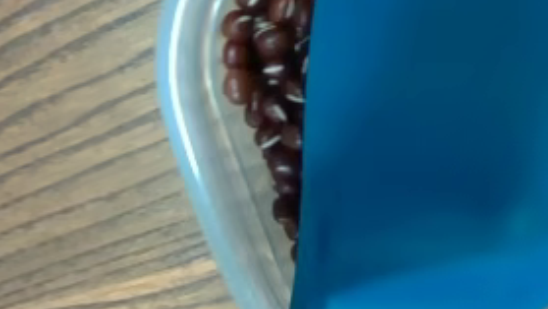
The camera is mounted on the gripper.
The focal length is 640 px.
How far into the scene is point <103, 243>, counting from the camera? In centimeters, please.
22 centimeters
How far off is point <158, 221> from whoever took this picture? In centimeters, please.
21 centimeters
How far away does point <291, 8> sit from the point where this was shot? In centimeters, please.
14 centimeters
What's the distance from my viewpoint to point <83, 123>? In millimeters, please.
207 millimeters
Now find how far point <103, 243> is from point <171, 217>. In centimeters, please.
3 centimeters
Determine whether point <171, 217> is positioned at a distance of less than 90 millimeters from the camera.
no
